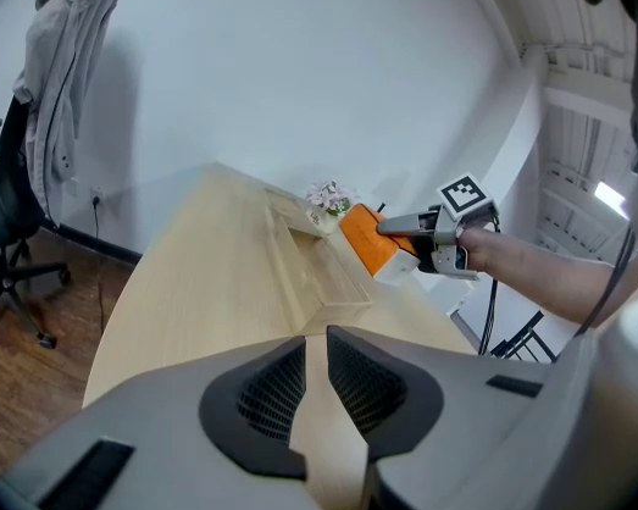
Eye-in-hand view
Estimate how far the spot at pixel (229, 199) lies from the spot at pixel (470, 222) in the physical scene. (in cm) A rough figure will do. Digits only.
56
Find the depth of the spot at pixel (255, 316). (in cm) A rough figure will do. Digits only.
25
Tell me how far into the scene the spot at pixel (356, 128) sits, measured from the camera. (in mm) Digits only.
770
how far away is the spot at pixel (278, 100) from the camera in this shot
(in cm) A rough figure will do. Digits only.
60
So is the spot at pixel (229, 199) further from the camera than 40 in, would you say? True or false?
false
